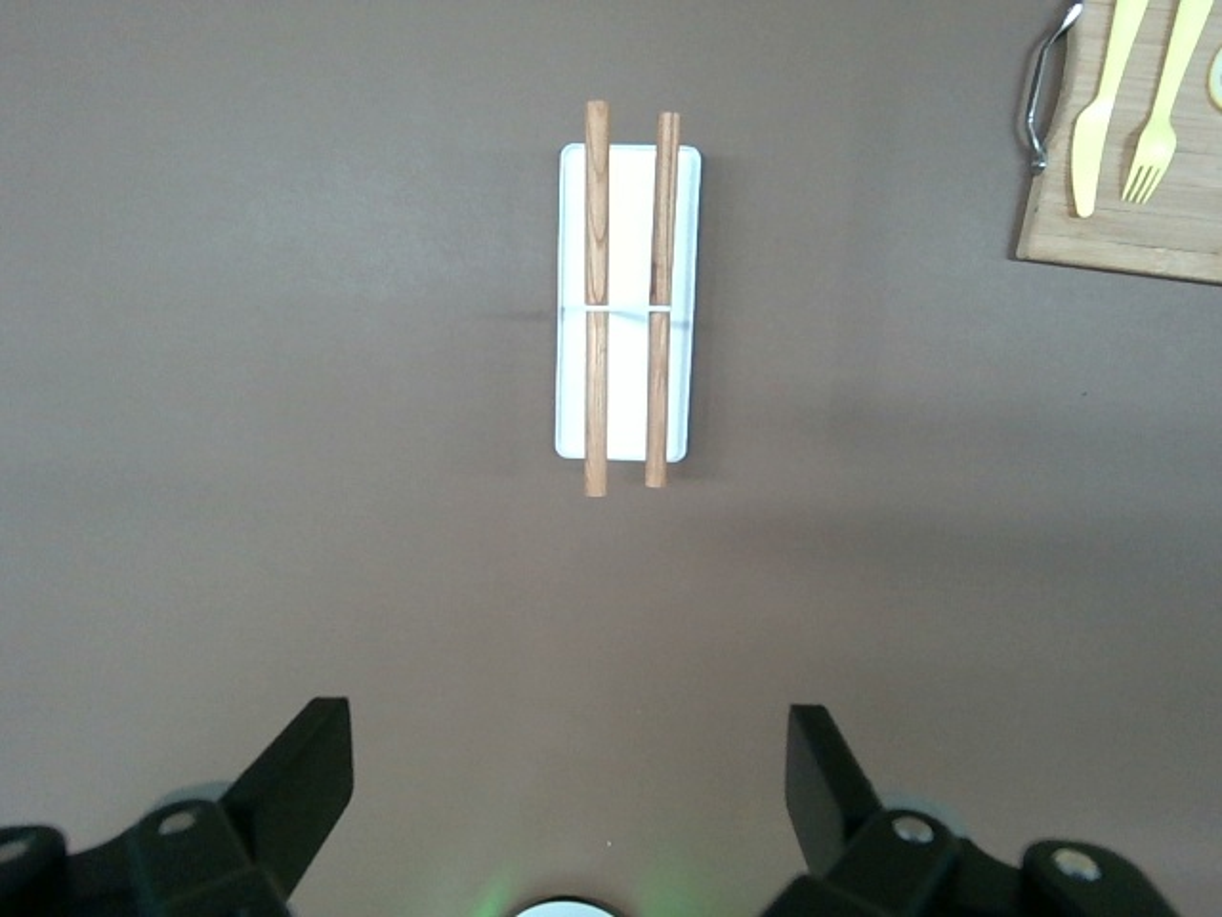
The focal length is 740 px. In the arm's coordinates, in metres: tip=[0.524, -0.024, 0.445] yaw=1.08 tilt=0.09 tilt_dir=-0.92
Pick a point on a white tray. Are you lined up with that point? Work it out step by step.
White tray: pixel (631, 230)
Where the gripper would land: (623, 456)
Gap right in the image ≈ 0.008 m
Gap up in the image ≈ 0.165 m
Image right, in the arm's axes = (cos(yaw), sin(yaw)) = (cos(1.08), sin(1.08)) = (0.471, 0.882)
Image up, in the arm's axes = (-sin(yaw), cos(yaw)) = (-0.882, 0.471)
Move = gap right × image right + gap up × image up = 0.008 × (0.471, 0.882) + 0.165 × (-0.882, 0.471) = (-0.142, 0.085) m
Target = tip + move = (0.524, -0.024) + (-0.142, 0.085) = (0.382, 0.061) m
Distance to move = √((-0.142)² + 0.085²) = 0.165 m
Lined up (within 0.02 m)? 0.165 ≥ 0.02, so no
